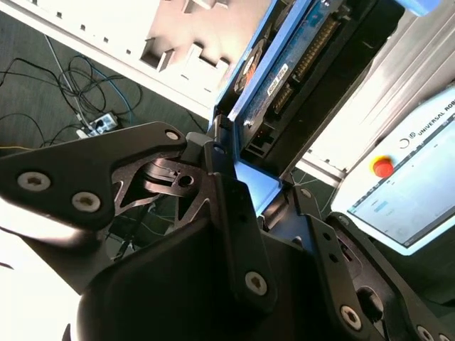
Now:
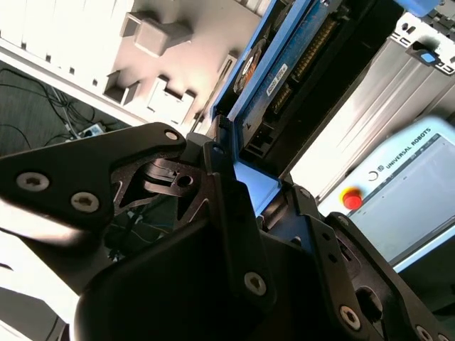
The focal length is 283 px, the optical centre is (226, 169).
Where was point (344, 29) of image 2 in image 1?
moved
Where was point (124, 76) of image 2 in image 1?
[158, 44]
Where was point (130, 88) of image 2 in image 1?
[167, 53]
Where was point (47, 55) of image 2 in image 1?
[82, 25]
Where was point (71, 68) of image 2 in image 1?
[105, 38]
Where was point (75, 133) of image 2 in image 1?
[86, 122]
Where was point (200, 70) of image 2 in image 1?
[236, 37]
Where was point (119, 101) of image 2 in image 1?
[155, 68]
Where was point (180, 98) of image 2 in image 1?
[214, 65]
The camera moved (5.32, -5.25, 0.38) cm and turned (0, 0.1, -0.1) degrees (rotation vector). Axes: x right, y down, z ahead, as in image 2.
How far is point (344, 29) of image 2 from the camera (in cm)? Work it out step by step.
In image 1: it moved, so can't triangulate
Depth by eye: about 11.0 cm
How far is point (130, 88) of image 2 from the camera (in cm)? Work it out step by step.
In image 1: (167, 53)
Lens distortion: small
Without the rotation = (167, 53) rotated by (0, -0.1, 0.1) degrees = (167, 53)
Disparity in x = 167 - 130 = 37 px
Pixels from centre = 167 - 226 = -59 px
Depth = (focal length * move right - pixels from centre * move ahead) / disparity = (283 * 5.32 - (-59) * 0.38) / 37 = (1505.56 - (-22.42)) / 37 = 1527.98 / 37 = 41.3 cm
